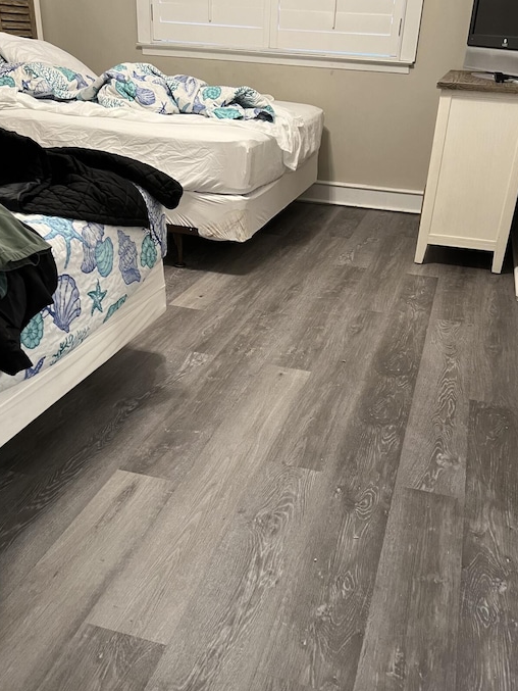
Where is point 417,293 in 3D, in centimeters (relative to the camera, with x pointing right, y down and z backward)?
(73, -24, -294)

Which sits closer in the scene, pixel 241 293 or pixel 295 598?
pixel 295 598

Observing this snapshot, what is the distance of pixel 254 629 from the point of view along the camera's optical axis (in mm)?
1236

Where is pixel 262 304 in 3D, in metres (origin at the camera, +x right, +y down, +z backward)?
(0.02, -0.17, -2.76)

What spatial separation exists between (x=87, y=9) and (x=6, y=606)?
428 cm

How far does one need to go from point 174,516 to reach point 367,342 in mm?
1193

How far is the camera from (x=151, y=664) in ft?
3.80

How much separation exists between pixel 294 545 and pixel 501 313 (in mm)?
1725

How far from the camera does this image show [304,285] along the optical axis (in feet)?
9.78

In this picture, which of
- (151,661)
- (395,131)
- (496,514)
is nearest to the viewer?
(151,661)

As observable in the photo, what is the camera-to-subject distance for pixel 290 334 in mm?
2501

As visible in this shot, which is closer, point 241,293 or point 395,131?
point 241,293

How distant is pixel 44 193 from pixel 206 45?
2998mm

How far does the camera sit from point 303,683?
1.13m

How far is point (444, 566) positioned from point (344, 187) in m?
3.28

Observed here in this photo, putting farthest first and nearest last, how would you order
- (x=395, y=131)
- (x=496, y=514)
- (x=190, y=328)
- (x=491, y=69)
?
(x=395, y=131)
(x=491, y=69)
(x=190, y=328)
(x=496, y=514)

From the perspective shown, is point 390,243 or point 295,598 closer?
point 295,598

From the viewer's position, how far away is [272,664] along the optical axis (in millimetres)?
1164

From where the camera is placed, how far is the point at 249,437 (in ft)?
6.05

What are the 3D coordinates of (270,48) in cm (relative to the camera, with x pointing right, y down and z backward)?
(8, -188, -415)

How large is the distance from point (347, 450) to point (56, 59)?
330cm

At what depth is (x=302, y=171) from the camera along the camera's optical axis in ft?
12.5

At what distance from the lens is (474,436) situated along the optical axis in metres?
1.87
